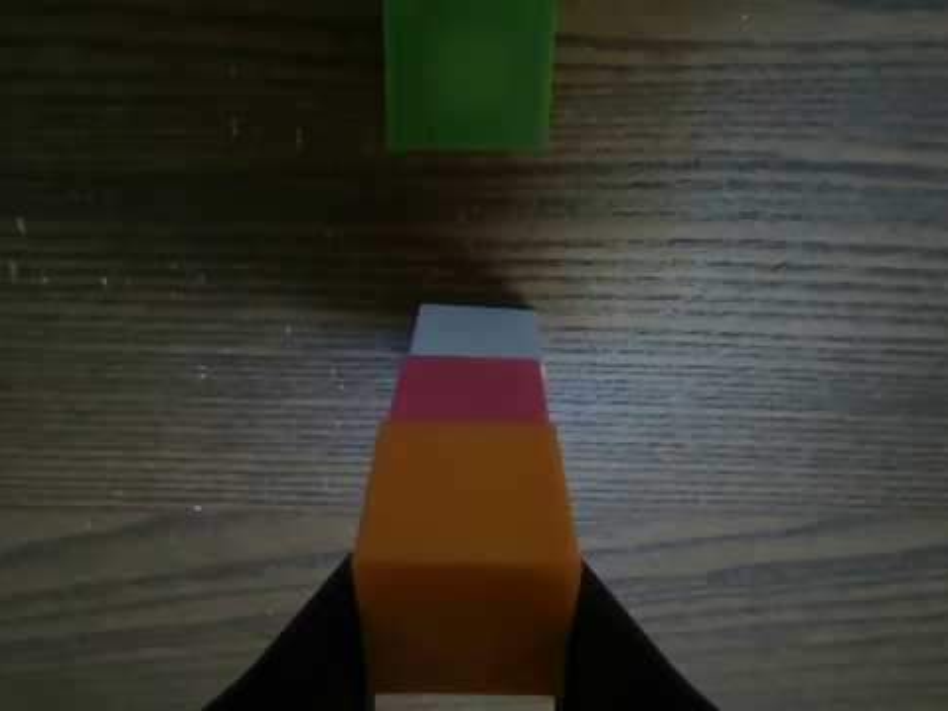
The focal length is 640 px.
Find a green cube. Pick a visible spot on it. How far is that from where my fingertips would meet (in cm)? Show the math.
Where the fingertips would meet: pixel (457, 594), depth ≈ 9.6 cm
Green cube: pixel (467, 46), depth ≈ 9.7 cm
Forward = object depth - fingertip depth = 9.7 - 9.6 = 0.1 cm
Right of the fingertips ≈ 0.1 cm
Down from the fingertips ≈ -8.3 cm
Distance = sqrt(forward^2 + right^2 + down^2) = sqrt(0.1^2 + 0.1^2 + (-8.3)^2) = 8.3 cm
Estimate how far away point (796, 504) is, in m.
0.165
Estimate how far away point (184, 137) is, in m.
0.128
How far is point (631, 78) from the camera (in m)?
0.121
